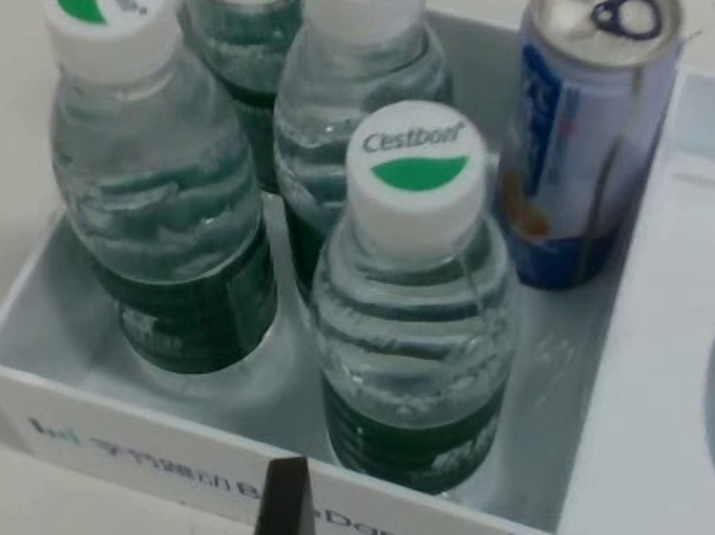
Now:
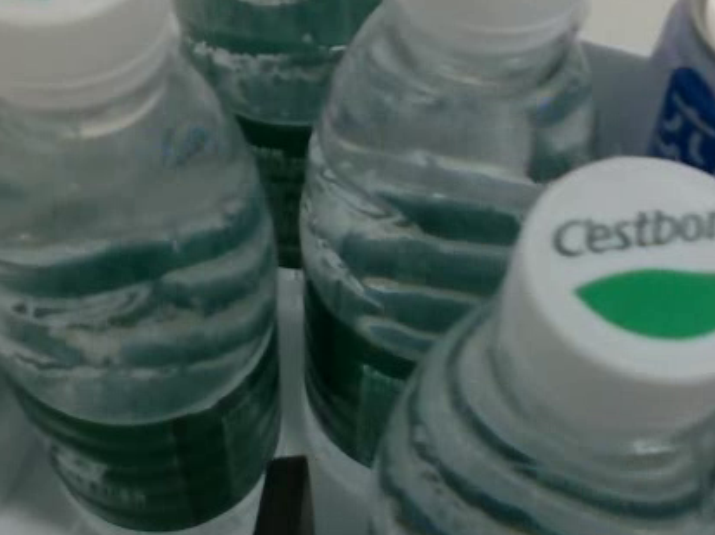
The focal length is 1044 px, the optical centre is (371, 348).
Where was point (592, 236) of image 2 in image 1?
[383, 141]
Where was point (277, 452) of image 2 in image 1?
[278, 326]
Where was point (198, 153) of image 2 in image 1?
[198, 109]
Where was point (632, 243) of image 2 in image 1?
[404, 144]
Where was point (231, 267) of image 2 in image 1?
[223, 180]
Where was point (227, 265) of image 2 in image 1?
[221, 179]
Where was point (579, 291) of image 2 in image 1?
[373, 170]
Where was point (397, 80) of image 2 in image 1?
[318, 63]
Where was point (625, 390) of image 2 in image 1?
[398, 220]
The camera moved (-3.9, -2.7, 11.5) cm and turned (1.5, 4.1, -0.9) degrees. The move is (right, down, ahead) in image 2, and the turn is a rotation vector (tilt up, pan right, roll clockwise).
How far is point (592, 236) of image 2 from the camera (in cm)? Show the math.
In image 1: (383, 141)
Lens distortion: small
Without the rotation = (383, 141) rotated by (-1.5, -4.1, 0.9) degrees = (311, 169)
Shift in x = 311 - 592 = -281 px
Pixels from centre = 311 - 371 = -60 px
Depth = (focal length * move right - pixels from centre * move ahead) / shift = (1044 * (-3.9) - (-60) * 11.5) / (-281) = (-4071.6 - (-690)) / (-281) = -3381.6 / (-281) = 12.0 cm
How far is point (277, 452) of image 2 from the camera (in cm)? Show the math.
In image 1: (278, 326)
Lens distortion: small
Without the rotation = (278, 326) rotated by (-1.5, -4.1, 0.9) degrees = (202, 351)
Shift in y = 351 - 452 = -101 px
Pixels from centre = 351 - 348 = 3 px
Depth = (focal length * move down - pixels from centre * move ahead) / shift = (1044 * (-2.7) - 3 * 11.5) / (-101) = (-2818.8 - 34.5) / (-101) = -2853.3 / (-101) = 28.3 cm
